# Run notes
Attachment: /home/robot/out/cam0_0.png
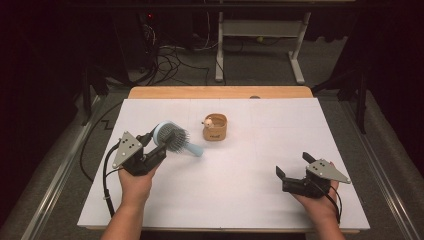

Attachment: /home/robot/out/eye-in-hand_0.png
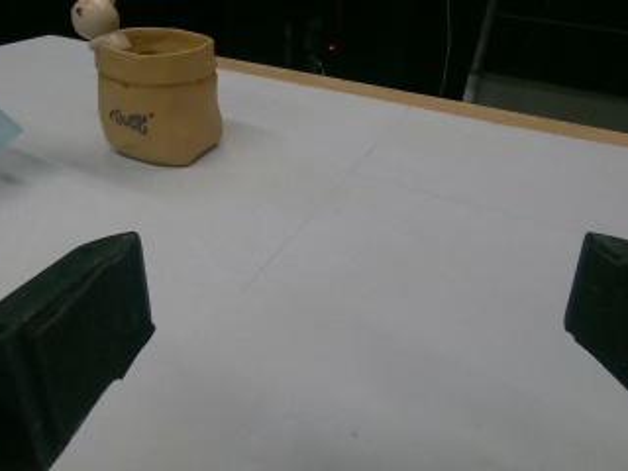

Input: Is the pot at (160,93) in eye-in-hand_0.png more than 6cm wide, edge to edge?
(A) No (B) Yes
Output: (B) Yes
